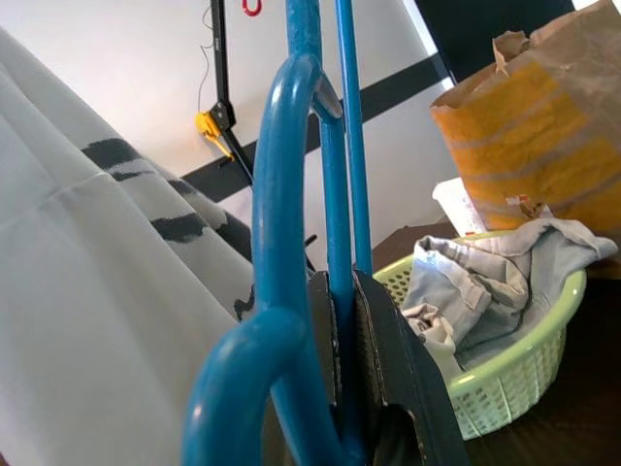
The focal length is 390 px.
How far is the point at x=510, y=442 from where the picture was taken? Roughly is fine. Roughly 29 cm
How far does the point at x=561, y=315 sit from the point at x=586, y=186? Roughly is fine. Roughly 16 cm
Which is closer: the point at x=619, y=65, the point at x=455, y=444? The point at x=455, y=444
